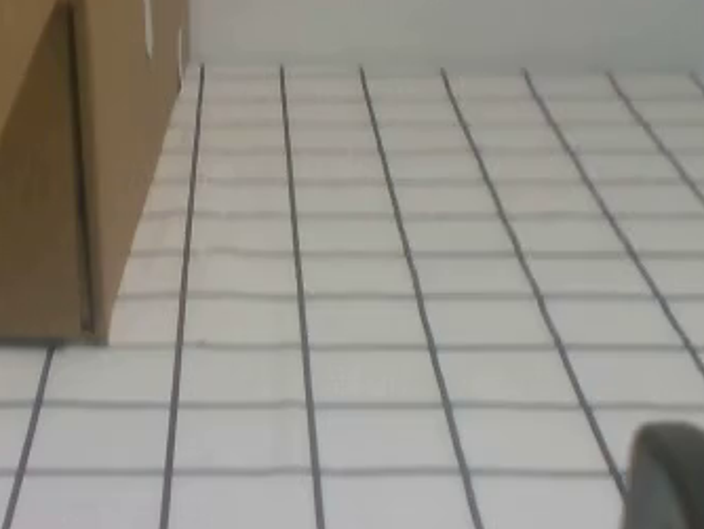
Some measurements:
Can you tell how far pixel (702, 28) is from the camera?
Options: 139.8 cm | 261.3 cm | 40.0 cm | 74.7 cm
74.7 cm
distance camera pixel (384, 298)
Options: 50.5 cm | 95.6 cm
50.5 cm
how about pixel (688, 239), is it farther than 100 cm from the camera
Options: No | Yes
No
